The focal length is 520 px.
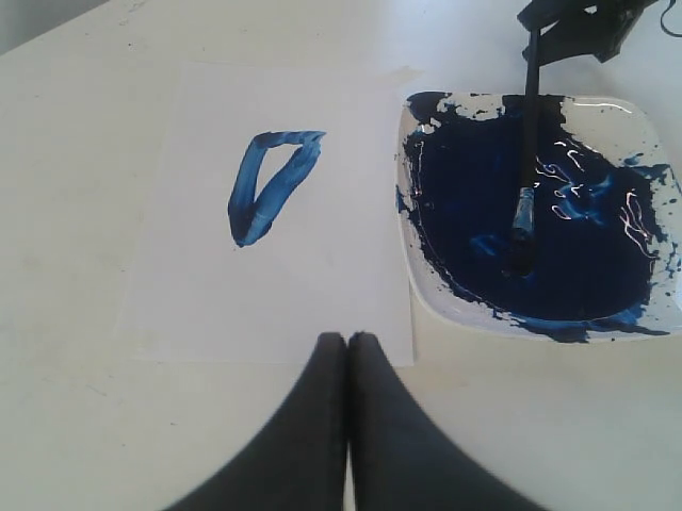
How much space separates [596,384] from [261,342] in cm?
23.0

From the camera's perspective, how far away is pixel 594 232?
0.418 m

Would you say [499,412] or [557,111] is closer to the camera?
[499,412]

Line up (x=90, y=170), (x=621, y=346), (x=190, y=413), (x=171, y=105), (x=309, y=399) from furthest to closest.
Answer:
(x=171, y=105) > (x=90, y=170) > (x=621, y=346) > (x=190, y=413) > (x=309, y=399)

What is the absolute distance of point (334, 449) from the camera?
7.4 centimetres

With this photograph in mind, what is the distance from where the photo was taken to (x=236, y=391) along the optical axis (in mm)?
351

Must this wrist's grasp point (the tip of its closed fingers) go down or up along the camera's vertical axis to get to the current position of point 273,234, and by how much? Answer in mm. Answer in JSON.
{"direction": "up", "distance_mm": 30}

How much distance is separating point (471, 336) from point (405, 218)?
101 millimetres

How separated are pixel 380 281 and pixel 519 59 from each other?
30.0cm

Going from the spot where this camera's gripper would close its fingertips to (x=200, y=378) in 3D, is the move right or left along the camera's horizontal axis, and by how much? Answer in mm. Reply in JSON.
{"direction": "left", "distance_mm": 95}

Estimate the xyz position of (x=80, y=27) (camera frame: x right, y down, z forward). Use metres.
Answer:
(-0.269, -0.213, 0.551)

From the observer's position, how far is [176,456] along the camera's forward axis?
0.329m

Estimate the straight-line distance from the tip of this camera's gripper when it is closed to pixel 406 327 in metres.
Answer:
0.264

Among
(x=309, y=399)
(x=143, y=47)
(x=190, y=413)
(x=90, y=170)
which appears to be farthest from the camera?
(x=143, y=47)

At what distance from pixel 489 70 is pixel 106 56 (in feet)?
1.257

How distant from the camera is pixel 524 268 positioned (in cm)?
39.8

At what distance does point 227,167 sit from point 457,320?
23.2 centimetres

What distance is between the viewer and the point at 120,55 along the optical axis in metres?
0.528

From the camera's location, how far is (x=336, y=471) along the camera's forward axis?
69mm

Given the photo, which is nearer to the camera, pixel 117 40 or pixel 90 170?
pixel 90 170

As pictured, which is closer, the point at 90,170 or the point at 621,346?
the point at 621,346

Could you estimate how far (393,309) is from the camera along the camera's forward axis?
384 mm

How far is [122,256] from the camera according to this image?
40.5cm

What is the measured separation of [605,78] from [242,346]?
17.30 inches

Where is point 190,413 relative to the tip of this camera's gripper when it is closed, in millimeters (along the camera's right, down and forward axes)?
(-98, 86, 223)

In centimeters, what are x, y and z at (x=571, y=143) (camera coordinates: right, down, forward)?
(20.2, -7.7, 46.0)

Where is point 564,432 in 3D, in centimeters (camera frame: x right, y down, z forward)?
(14.5, 12.9, 34.1)
